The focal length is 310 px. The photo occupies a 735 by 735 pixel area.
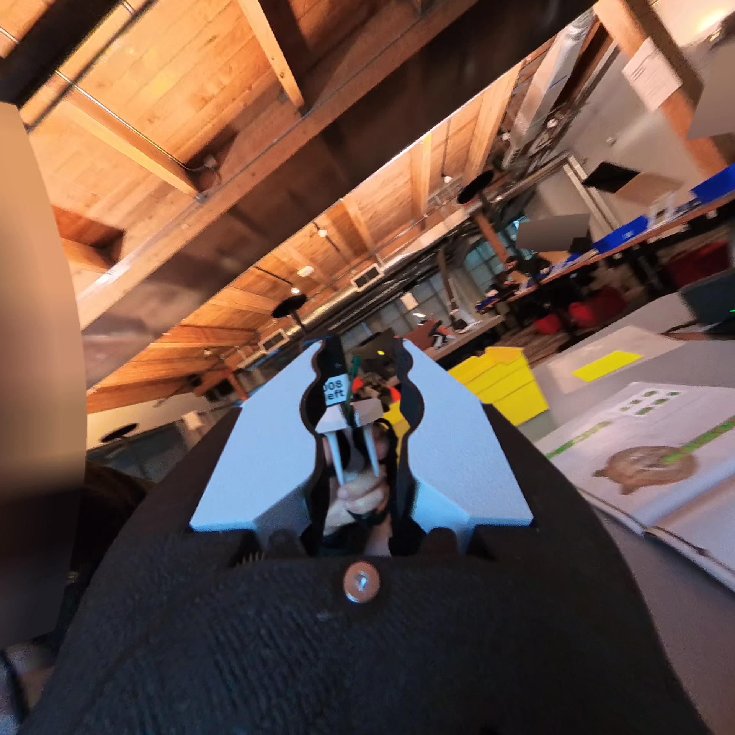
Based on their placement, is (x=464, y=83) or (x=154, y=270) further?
(x=154, y=270)

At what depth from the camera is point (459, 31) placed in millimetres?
2526

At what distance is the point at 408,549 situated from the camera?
32.9 cm

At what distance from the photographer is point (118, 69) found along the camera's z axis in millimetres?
2018

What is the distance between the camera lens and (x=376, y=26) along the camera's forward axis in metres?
2.619

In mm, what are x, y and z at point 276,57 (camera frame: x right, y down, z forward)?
(-652, -2226, 2212)

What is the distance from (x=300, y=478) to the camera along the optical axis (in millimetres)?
72

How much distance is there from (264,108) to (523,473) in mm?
3754

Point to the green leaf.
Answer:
[354, 368]

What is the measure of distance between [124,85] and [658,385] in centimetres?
329.8

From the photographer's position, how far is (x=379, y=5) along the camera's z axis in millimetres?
2565

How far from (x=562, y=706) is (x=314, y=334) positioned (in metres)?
0.336

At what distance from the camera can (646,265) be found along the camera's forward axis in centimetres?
248.9

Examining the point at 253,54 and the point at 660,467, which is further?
the point at 253,54

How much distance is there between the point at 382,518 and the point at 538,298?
14.854 feet

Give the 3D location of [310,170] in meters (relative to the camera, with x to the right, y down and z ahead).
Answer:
(-0.548, -1.885, 2.952)

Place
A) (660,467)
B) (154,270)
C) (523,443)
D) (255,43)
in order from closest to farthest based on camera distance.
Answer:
(523,443) < (660,467) < (255,43) < (154,270)

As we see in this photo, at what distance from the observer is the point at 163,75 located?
2180 mm
